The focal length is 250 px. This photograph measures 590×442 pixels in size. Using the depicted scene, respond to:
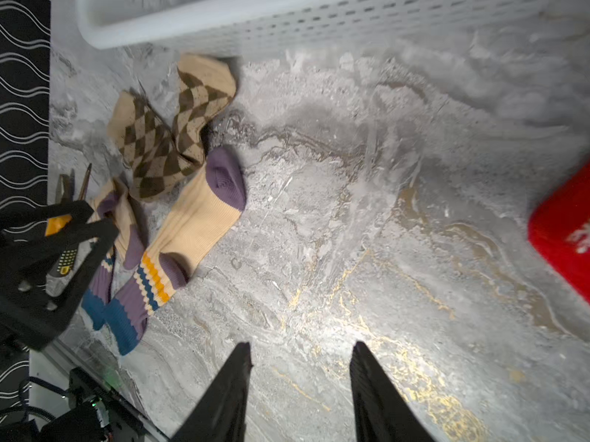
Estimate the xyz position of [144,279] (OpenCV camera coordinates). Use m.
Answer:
(-0.198, 0.072, 0.336)

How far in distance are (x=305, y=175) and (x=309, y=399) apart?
191 millimetres

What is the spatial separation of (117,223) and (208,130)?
0.194 metres

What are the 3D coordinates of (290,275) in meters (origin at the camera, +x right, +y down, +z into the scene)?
(-0.004, 0.047, 0.233)

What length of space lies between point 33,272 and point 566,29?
385 millimetres

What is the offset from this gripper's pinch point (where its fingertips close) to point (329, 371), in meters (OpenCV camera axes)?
(0.027, 0.074, 0.123)

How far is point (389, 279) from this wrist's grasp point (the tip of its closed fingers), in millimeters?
118

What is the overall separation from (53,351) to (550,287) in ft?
2.395

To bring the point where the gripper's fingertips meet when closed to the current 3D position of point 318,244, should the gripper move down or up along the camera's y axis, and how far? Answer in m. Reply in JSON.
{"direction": "up", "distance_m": 0.031}

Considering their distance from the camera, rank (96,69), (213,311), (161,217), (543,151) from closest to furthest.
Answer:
1. (543,151)
2. (213,311)
3. (161,217)
4. (96,69)

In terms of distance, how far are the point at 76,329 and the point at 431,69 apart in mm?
613

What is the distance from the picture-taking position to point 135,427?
356 mm

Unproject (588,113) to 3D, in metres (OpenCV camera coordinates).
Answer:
(0.169, -0.058, 0.135)

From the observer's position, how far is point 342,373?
0.699 ft

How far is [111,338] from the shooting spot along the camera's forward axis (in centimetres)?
39.3

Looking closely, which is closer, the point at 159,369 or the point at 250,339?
the point at 250,339

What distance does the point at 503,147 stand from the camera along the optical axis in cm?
15.4

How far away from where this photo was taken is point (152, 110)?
0.318m

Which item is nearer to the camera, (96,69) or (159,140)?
(159,140)

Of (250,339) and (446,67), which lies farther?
(250,339)

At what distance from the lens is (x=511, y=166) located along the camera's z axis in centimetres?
15.3

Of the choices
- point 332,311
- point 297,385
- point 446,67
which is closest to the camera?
point 446,67

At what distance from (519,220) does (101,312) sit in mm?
525

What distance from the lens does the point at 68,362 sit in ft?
1.515

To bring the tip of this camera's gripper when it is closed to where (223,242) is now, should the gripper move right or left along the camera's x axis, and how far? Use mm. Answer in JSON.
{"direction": "left", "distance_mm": 81}

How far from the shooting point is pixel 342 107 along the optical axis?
203 millimetres

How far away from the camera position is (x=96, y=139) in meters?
0.381
